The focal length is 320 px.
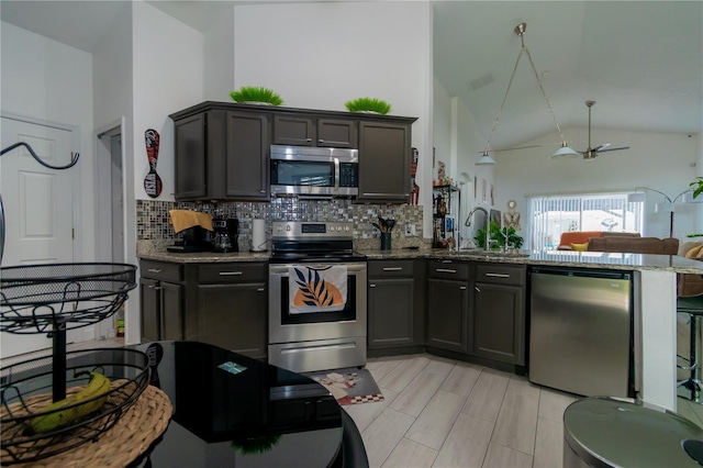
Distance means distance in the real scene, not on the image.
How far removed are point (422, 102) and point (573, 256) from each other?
212cm

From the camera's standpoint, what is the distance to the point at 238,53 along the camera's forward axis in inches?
128

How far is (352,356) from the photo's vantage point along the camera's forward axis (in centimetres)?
272

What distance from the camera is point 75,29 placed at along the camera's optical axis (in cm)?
311

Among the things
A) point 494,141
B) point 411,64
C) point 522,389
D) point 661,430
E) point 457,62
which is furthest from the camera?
point 494,141

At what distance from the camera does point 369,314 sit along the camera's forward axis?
9.29 ft

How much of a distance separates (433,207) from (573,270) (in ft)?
5.48

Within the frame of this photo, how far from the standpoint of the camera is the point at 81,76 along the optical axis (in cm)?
339

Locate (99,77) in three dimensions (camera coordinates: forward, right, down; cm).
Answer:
(337, -262, -163)

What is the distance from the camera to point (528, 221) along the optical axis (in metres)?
9.46

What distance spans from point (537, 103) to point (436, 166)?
3.44m

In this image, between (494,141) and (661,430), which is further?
(494,141)

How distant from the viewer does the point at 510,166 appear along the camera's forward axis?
967 centimetres

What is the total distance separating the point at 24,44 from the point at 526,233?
10602 millimetres

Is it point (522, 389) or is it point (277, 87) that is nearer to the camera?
point (522, 389)

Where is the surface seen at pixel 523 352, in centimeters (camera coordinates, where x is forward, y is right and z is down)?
(251, 133, 92)

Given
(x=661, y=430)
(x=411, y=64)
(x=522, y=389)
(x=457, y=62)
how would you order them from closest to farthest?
(x=661, y=430) → (x=522, y=389) → (x=411, y=64) → (x=457, y=62)

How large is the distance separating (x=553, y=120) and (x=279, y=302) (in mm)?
8427

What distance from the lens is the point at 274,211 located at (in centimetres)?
331

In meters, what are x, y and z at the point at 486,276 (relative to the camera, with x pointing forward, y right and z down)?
(2.63, 1.09, 0.34)

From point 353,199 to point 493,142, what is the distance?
7066 millimetres

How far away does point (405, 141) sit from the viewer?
3225 mm

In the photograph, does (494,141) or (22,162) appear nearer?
(22,162)
